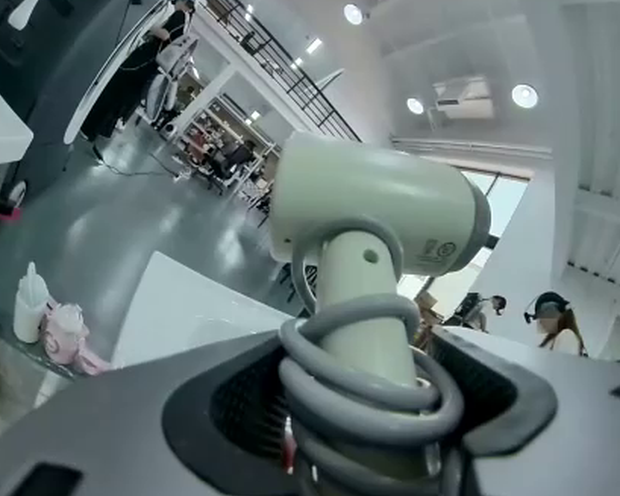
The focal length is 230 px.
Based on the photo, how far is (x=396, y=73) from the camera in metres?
4.916

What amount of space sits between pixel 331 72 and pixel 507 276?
706.1 cm

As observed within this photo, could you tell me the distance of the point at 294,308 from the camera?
2.101 m

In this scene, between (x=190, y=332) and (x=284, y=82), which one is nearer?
(x=190, y=332)

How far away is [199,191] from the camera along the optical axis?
125.40 inches

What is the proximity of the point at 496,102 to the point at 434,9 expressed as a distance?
2484mm

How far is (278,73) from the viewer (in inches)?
194.18

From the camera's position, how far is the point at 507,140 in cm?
337.4

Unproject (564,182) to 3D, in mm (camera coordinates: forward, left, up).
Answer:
(1184, -2193, 509)

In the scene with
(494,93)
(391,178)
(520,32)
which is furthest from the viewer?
(494,93)

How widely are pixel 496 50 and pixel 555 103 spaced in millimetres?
3769

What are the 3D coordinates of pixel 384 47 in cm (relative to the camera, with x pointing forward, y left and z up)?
(449.1, -172.8, 530.4)

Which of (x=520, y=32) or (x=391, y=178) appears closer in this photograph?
(x=391, y=178)

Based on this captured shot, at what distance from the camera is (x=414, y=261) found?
0.366 feet

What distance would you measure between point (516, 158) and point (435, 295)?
339.8 cm

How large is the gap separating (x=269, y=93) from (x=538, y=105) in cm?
601.1

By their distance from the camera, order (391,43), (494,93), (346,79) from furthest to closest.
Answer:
(346,79), (391,43), (494,93)

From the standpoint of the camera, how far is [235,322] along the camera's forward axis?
1.492 feet

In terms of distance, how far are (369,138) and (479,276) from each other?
5.146 meters

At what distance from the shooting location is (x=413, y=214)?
4.05 inches

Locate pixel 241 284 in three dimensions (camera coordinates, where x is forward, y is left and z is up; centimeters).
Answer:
(187.5, 54.7, -29.3)

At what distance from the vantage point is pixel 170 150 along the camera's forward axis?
3760mm

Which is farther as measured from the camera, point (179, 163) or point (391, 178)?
point (179, 163)
